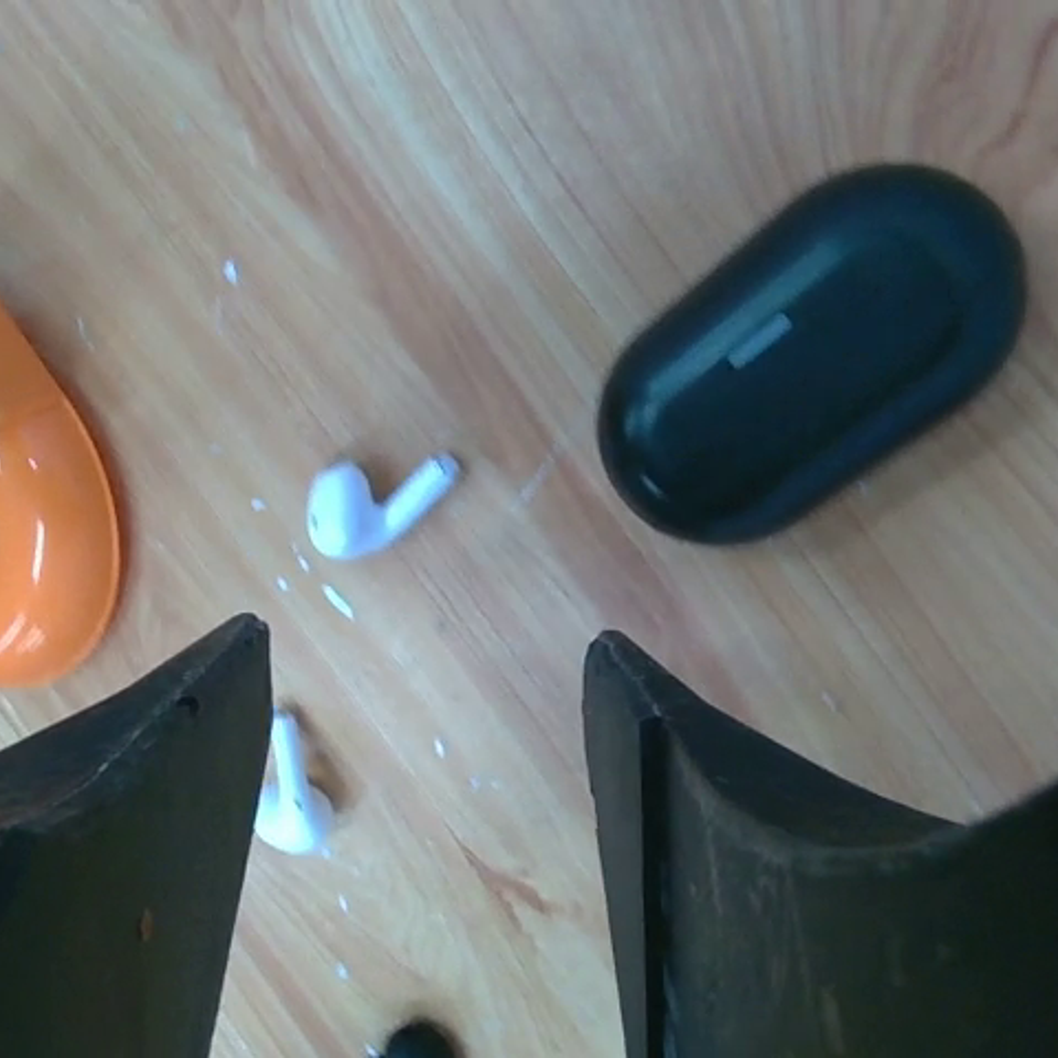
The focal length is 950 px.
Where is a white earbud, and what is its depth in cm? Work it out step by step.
Position in the image: (358, 523)
Edges: (306, 514), (434, 503)
Size in the image = √((434 - 306)² + (514 - 503)²) = 128 px
True size ≈ 2.5 cm
Distance = focal length × true size / size in the image = 950 × 2.5 / 128 = 18.6 cm
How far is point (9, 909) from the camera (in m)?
0.064
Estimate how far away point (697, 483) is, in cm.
14.6
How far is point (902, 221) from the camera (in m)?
0.128
